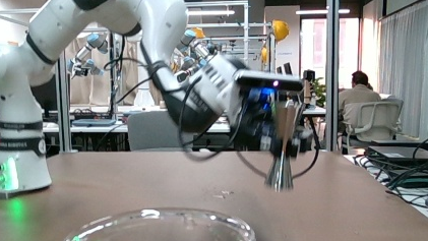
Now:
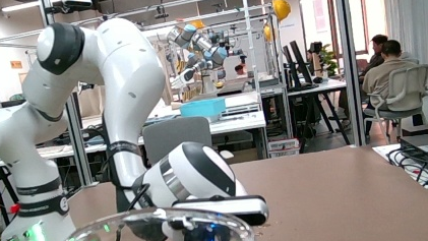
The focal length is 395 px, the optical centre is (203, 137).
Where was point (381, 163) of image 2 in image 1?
[347, 163]
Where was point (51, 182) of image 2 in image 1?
[35, 123]
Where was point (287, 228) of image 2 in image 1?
[248, 196]
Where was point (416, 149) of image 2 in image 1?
[380, 155]
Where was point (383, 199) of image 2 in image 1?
[341, 187]
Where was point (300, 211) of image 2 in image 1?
[263, 187]
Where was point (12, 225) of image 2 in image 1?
out of view
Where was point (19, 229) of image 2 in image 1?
out of view
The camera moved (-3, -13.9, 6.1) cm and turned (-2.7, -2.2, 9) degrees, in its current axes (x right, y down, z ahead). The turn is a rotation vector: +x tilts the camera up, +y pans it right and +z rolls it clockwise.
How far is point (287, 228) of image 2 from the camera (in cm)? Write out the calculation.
Same point in image 1: (248, 196)
Lens distortion: small
With the camera's turn undone = (248, 196) rotated by (2.7, 2.2, -9) degrees = (270, 169)
Shift in y = 169 - 228 = -59 px
Pixels from centre = 169 - 137 = 32 px
Depth = (focal length · move down - pixels from centre · move ahead) / shift = (395 · (-13.9) - 32 · 6.1) / (-59) = (-5490.5 - 195.2) / (-59) = -5685.7 / (-59) = 96.4 cm
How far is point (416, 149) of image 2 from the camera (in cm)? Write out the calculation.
Same point in image 1: (380, 155)
Lens distortion: small
With the camera's turn undone = (380, 155) rotated by (2.7, 2.2, -9) degrees = (398, 107)
Shift in y = 107 - 149 = -42 px
Pixels from centre = 107 - 137 = -30 px
Depth = (focal length · move down - pixels from centre · move ahead) / shift = (395 · (-13.9) - (-30) · 6.1) / (-42) = (-5490.5 - (-183)) / (-42) = -5307.5 / (-42) = 126.4 cm
